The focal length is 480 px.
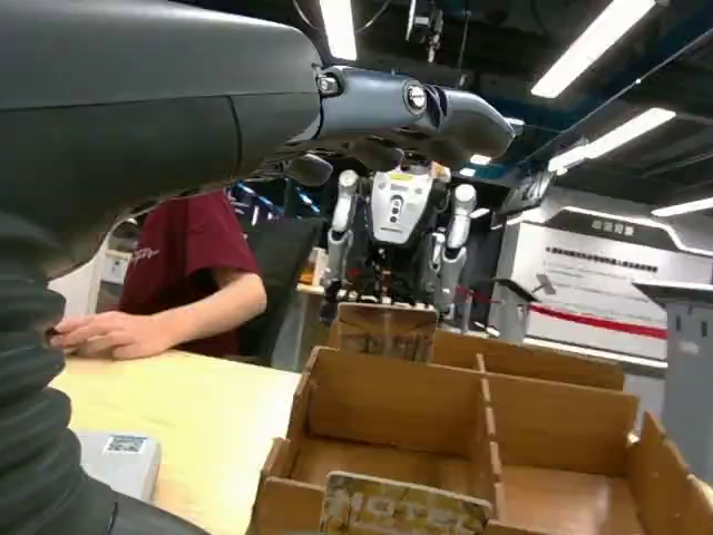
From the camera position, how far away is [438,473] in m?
0.26

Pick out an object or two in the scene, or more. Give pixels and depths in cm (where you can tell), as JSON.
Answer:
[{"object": "card", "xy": [403, 508], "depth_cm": 15.5}, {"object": "box", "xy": [533, 429]}, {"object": "sensor", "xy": [118, 455], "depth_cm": 30.3}]

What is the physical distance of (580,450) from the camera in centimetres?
27.6

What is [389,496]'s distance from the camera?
15.4cm

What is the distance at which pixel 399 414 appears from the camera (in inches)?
10.97

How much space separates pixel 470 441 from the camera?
0.27 metres
